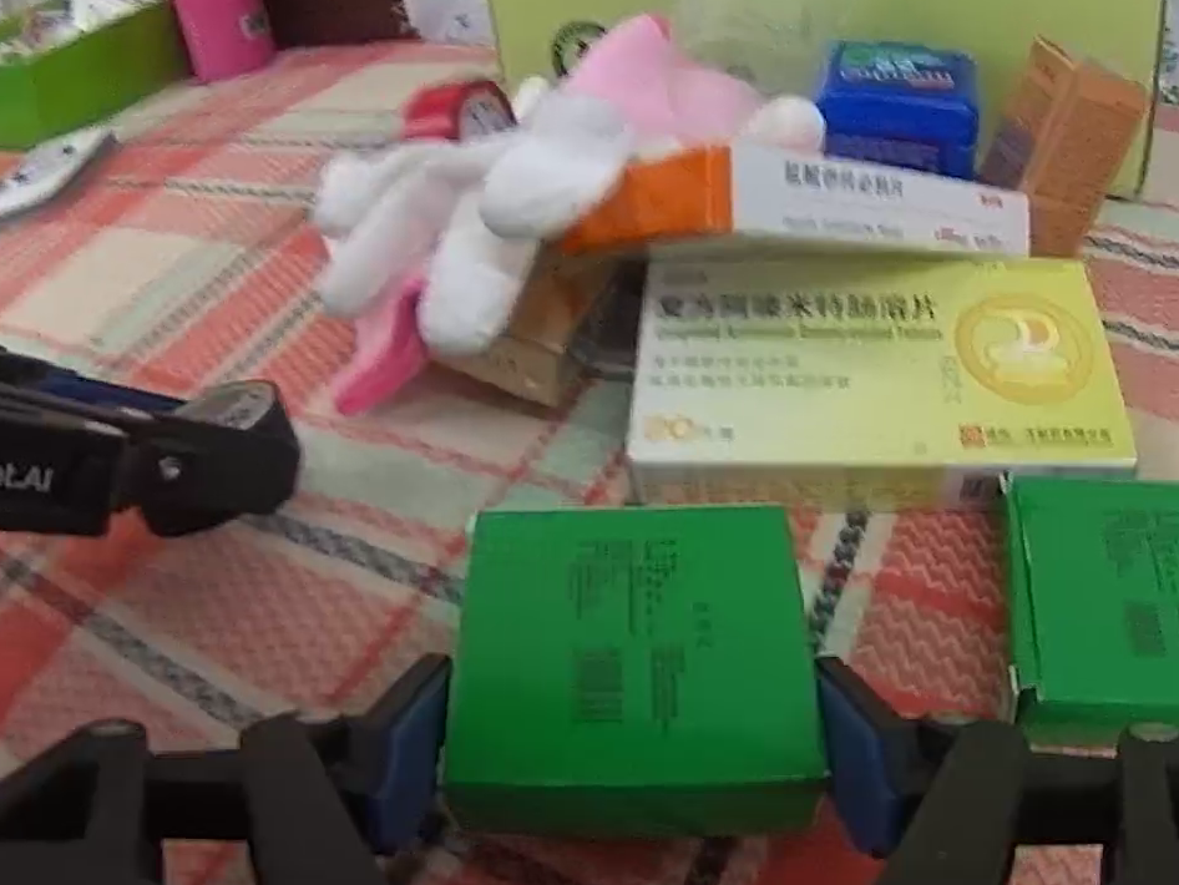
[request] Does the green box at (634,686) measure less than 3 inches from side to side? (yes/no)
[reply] Yes.
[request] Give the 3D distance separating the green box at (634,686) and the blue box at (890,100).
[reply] Looks like 8 inches.
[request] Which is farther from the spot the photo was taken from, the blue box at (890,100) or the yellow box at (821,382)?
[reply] It's the blue box.
